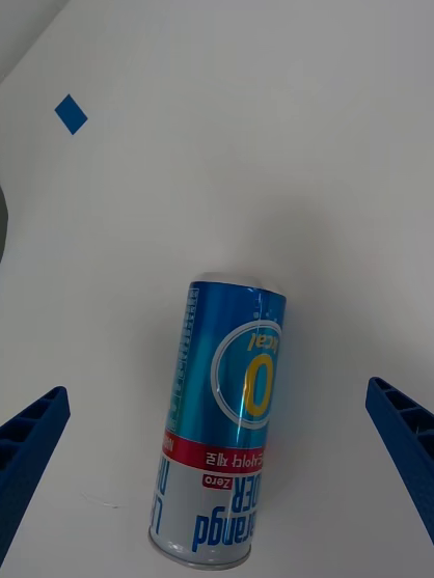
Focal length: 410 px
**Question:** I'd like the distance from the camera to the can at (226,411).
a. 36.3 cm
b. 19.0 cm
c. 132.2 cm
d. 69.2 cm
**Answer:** b.

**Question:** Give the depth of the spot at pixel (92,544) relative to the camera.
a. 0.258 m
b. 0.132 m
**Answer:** a.

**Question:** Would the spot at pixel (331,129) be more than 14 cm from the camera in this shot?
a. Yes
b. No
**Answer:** a.

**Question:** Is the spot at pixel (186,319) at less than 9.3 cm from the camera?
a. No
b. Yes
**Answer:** a.

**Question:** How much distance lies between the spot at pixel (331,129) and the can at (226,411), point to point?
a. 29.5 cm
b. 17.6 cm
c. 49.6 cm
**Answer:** b.

